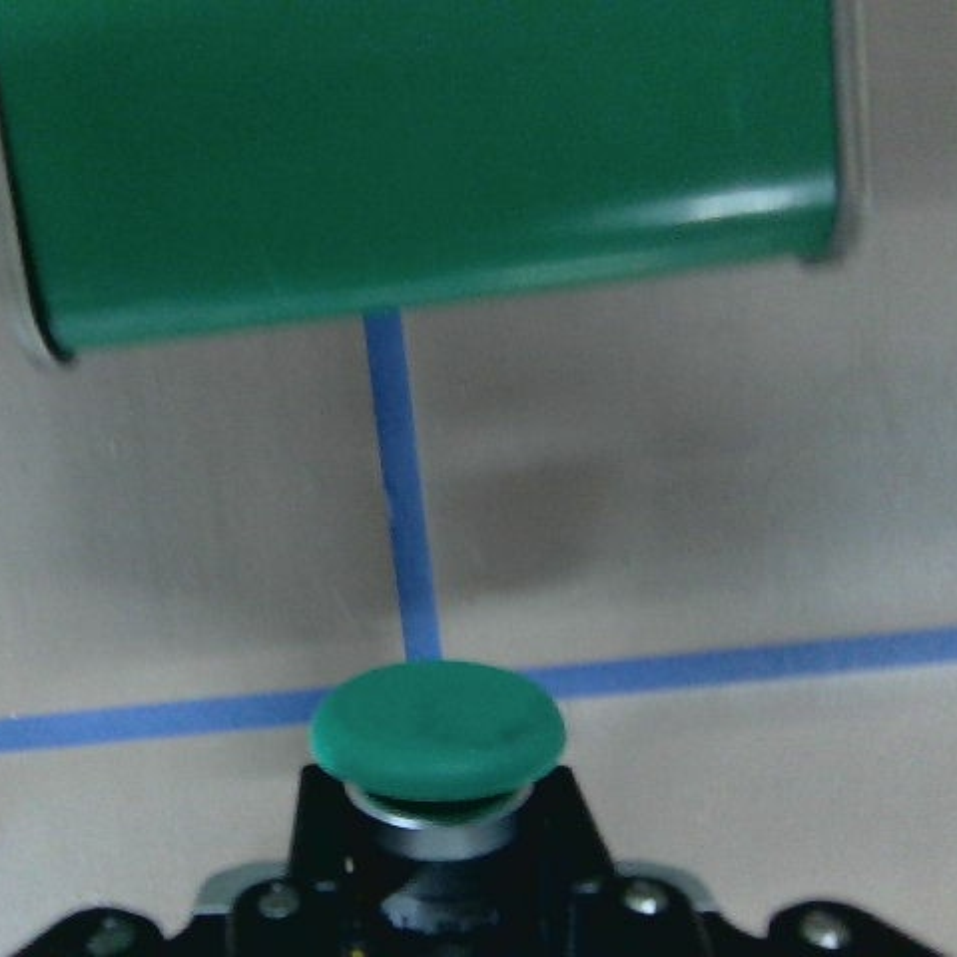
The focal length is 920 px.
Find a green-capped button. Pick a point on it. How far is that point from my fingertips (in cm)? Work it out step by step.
Where the fingertips would meet: at (445, 813), depth ≈ 16.0 cm
Green-capped button: at (419, 728), depth ≈ 15.8 cm
Forward = object depth − fingertip depth = 15.8 − 16.0 = -0.2 cm
Right of the fingertips ≈ -0.5 cm
Down from the fingertips ≈ -1.5 cm
Distance = √(forward² + right² + down²) = √((-0.2)² + (-0.5)² + (-1.5)²) = 1.6 cm
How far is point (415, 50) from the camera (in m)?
0.164
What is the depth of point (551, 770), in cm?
15.3
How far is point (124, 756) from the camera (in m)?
0.260
